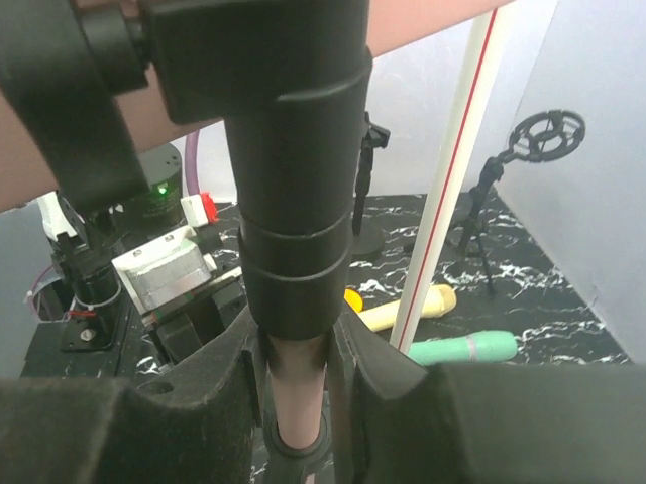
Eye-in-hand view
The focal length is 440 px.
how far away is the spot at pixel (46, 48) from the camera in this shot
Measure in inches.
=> Roughly 2.0 in
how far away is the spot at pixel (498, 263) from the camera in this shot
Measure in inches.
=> Roughly 31.2 in
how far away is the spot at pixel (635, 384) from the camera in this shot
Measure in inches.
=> Roughly 1.3 in
